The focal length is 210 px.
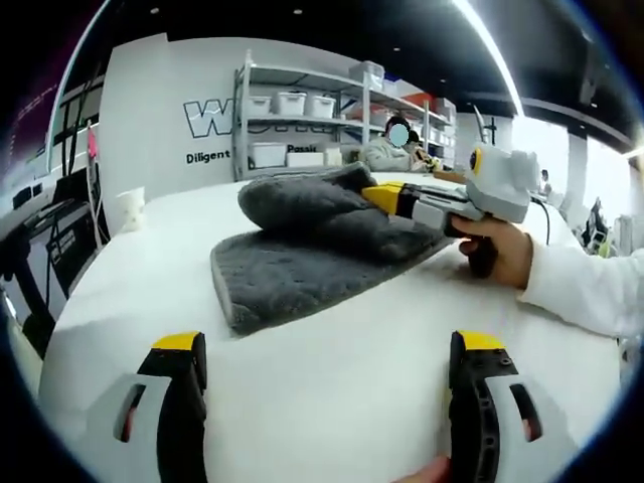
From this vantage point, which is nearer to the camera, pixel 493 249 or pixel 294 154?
pixel 493 249

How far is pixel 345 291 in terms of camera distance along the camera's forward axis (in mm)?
180

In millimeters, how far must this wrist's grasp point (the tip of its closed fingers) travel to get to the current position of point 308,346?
21

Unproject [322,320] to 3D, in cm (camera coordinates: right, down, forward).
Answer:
(-0.3, 5.9, 15.2)

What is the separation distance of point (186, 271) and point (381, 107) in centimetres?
392.8

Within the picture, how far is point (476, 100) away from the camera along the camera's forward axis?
3436mm

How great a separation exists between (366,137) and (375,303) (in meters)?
2.645

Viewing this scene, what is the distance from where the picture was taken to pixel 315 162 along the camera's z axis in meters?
2.483

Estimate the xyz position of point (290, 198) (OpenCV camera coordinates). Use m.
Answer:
(-0.040, -0.047, 0.230)

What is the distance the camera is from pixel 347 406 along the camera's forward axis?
8.7cm

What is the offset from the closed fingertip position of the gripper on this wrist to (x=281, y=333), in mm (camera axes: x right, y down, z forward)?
(-29, 14, 13)

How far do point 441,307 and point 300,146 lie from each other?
113.76 inches

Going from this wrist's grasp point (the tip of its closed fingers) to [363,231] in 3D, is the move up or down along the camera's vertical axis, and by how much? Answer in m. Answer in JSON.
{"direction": "up", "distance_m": 0.061}

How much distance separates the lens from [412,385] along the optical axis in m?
0.095

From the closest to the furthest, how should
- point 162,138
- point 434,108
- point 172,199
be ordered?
point 172,199, point 162,138, point 434,108

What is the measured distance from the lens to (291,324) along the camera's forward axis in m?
0.146

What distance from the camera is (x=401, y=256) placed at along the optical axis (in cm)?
22.2

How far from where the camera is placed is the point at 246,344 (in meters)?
0.125

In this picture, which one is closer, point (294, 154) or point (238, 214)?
point (238, 214)

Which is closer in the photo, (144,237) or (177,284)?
(177,284)

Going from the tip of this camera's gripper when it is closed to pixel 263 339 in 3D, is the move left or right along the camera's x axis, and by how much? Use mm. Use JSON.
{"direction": "left", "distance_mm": 41}

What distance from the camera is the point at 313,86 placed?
7.406 feet

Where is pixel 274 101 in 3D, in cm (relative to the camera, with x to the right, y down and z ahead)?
(-54.6, -147.4, 184.5)

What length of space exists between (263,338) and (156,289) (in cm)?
14.0

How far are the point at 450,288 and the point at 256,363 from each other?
0.599 feet

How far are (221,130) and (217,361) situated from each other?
2619 millimetres

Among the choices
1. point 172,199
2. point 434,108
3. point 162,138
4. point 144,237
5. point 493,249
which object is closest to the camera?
point 493,249
